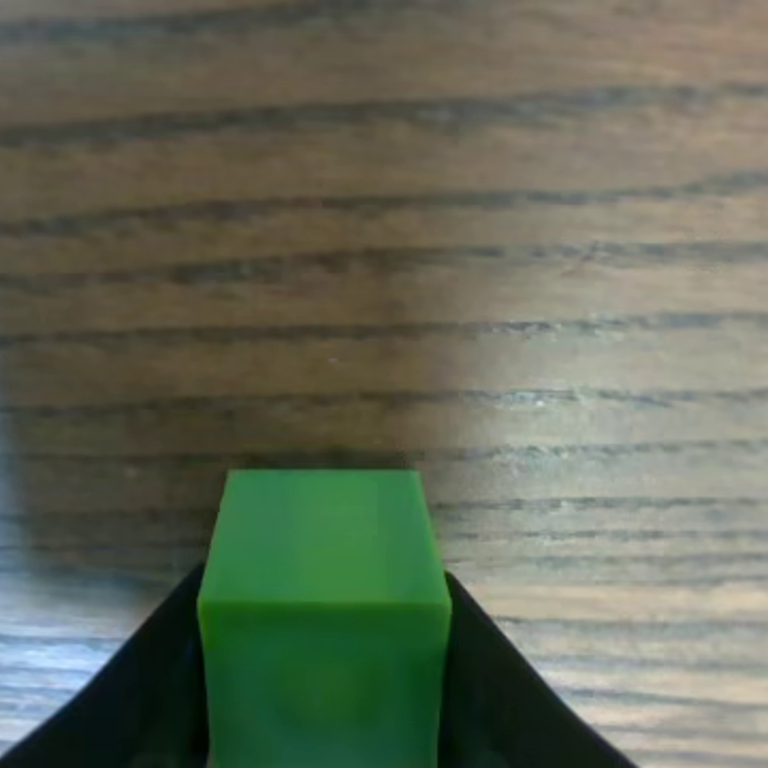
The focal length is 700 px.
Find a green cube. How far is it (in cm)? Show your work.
Pixel: (325, 598)
Opposite edges: (201, 619), (449, 619)
Size in pixels = 449 - 201 = 248 px
True size ≈ 2.5 cm
Distance from the camera = focal length · true size / size in pixels = 700 · 2.5 / 248 = 7.1 cm
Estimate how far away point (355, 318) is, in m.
0.093
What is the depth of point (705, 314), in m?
0.095
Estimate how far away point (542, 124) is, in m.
0.085
